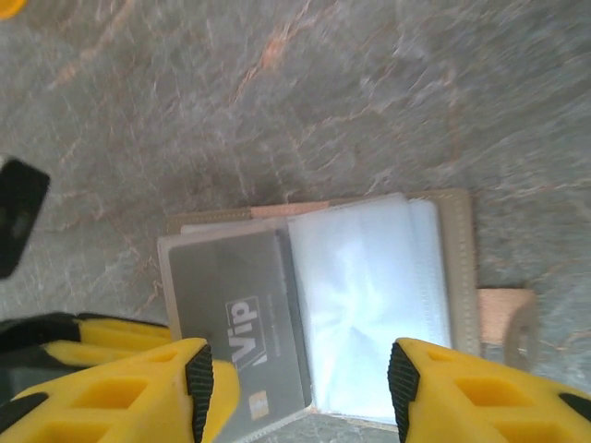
What's the distance to the grey credit card near (235, 318) from the camera position? Tell me briefly.
Answer: In this image, the depth of the grey credit card near (235, 318) is roughly 5.8 inches.
Where along the depth axis is the point at (293, 307), counting from the camera? Tell me briefly.
Answer: Along the camera's viewing axis, the point at (293, 307) is 6.5 inches out.
What is the distance between the camera and the point at (262, 42)? Tell me briefly.
Answer: The depth of the point at (262, 42) is 7.1 inches.
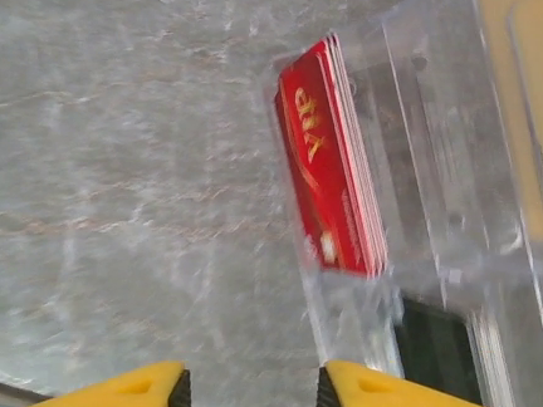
What's the distance to the point at (448, 323) from the camera position? Tell me briefly.
Answer: In this image, the depth of the point at (448, 323) is roughly 6.7 inches.
Where along the depth axis is the point at (10, 229), counting from the camera? Tell me briefly.
Answer: Along the camera's viewing axis, the point at (10, 229) is 9.2 inches out.
What is the distance between the camera and the black card near (438, 347)? Tell me briefly.
Answer: The depth of the black card near (438, 347) is 6.9 inches.
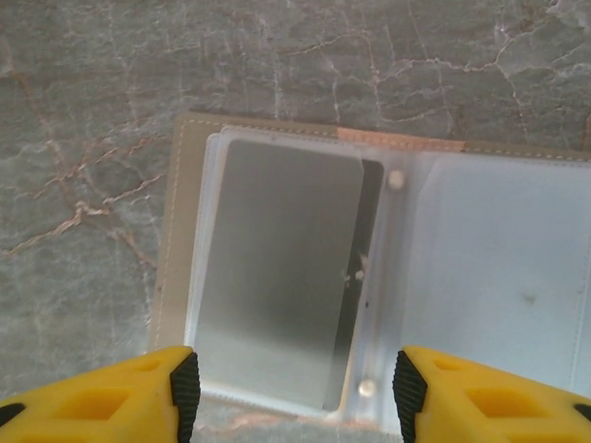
What's the distance to the point at (498, 375) from the camera position? Tell me briefly.
Answer: In this image, the depth of the point at (498, 375) is roughly 2.9 inches.
Where along the depth axis is the grey card near (273, 272), counting from the camera? Tell me briefly.
Answer: Along the camera's viewing axis, the grey card near (273, 272) is 5.1 inches out.
What is the distance between the camera and the point at (540, 35)? Tell me briefly.
Answer: The depth of the point at (540, 35) is 4.9 inches.
